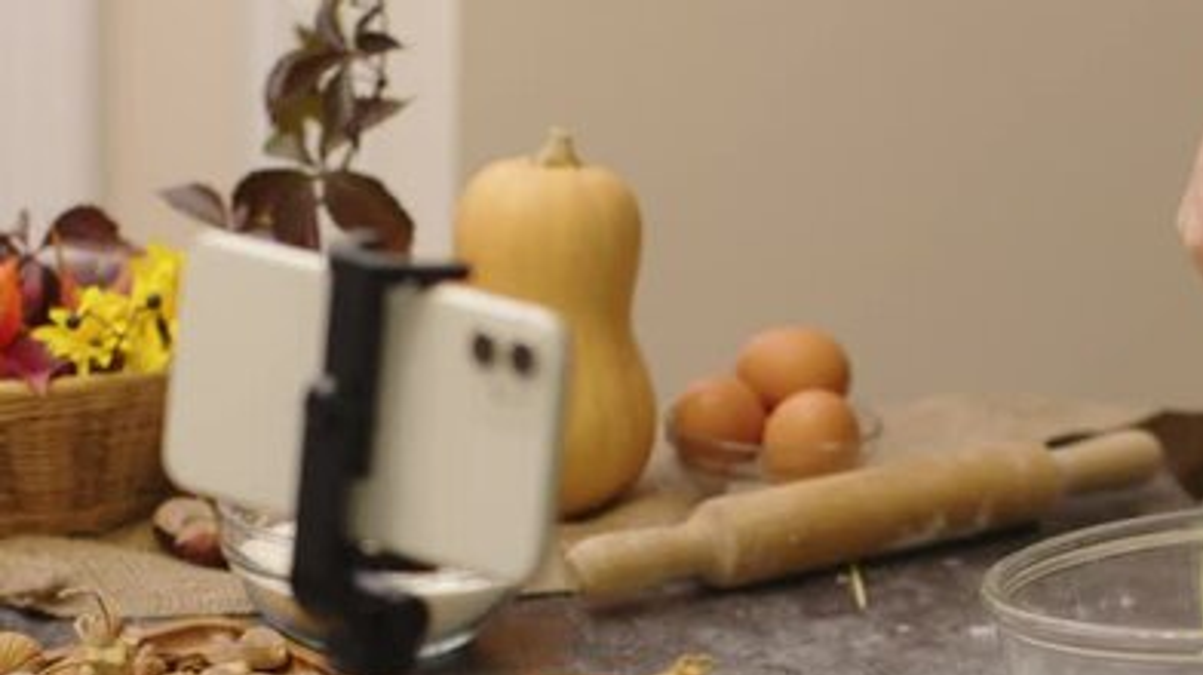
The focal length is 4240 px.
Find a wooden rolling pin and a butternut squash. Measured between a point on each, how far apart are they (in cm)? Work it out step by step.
Wooden rolling pin: pixel (860, 510), depth ≈ 261.0 cm
Butternut squash: pixel (587, 286), depth ≈ 269.3 cm
Gap across the image ≈ 22.7 cm
Depth gap = 269.3 − 261.0 = 8.3 cm
Total distance = √(gap across the image² + depth gap²) = √(22.7² + 8.3²) = 24.2 cm
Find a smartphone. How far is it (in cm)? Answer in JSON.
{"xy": [421, 406], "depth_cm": 153.4}
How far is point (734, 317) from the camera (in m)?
3.559
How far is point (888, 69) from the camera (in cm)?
350.0
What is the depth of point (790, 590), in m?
2.580
